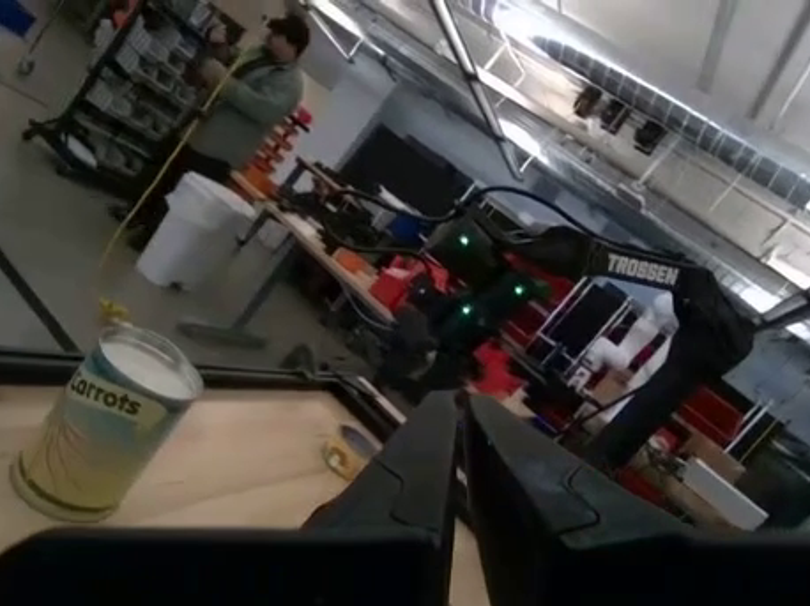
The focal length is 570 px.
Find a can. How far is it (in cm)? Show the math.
Location: (133, 389)
Endpoints: (60, 396), (150, 459)
Size in pixels = sqrt((150 - 60)^2 + (459 - 396)^2) = 110 px
Real size ≈ 6.2 cm
Distance = focal length * real size / size in pixels = 570 * 6.2 / 110 = 32.1 cm
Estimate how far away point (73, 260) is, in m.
2.854
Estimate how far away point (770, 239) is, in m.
3.892
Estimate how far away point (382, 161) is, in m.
5.190
